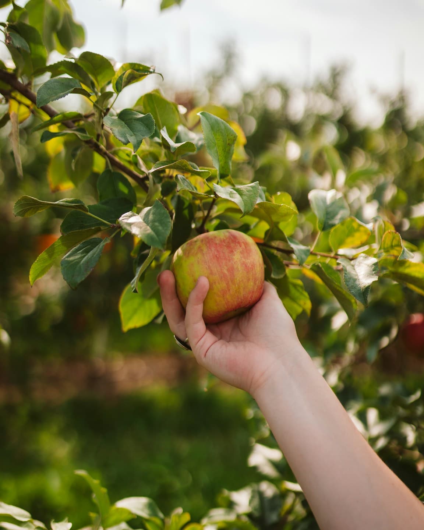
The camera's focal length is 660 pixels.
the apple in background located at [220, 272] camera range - 56.7 centimeters
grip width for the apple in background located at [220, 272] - 8.1 centimeters
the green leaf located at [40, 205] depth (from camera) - 53.3 centimeters
